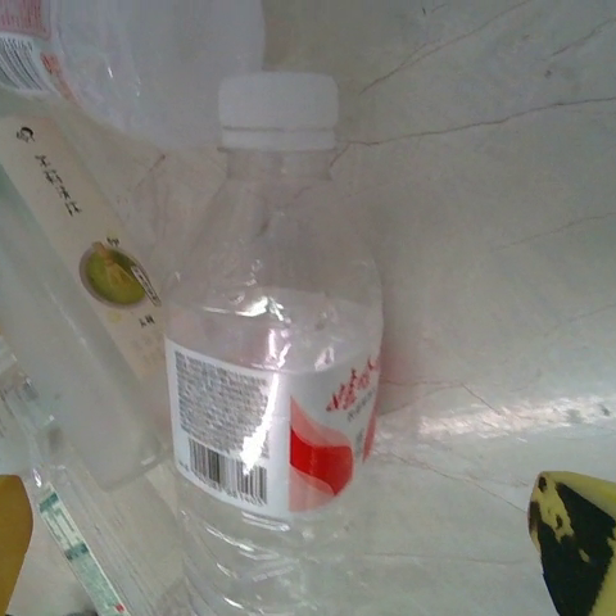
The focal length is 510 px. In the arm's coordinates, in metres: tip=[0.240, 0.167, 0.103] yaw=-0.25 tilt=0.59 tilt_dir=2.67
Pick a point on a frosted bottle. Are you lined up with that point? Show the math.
Frosted bottle: pixel (32, 282)
Where the gripper would land: (429, 337)
Error right in the picture ≈ -0.136 m
Error up in the picture ≈ 0.012 m
Picture right, in the arm's axes = (cos(yaw), sin(yaw)) = (cos(-0.25), sin(-0.25)) = (0.969, -0.247)
Picture up, in the arm's axes = (-sin(yaw), cos(yaw)) = (0.247, 0.969)
Move = error right · picture right + error up · picture up = -0.136 · (0.969, -0.247) + 0.012 · (0.247, 0.969) = (-0.129, 0.045) m
New position = tip + move = (0.240, 0.167) + (-0.129, 0.045) = (0.111, 0.212) m
Length of the move = √((-0.129)² + 0.045²) = 0.137 m
Lined up (within 0.02 m)? 0.137 ≥ 0.02, so no
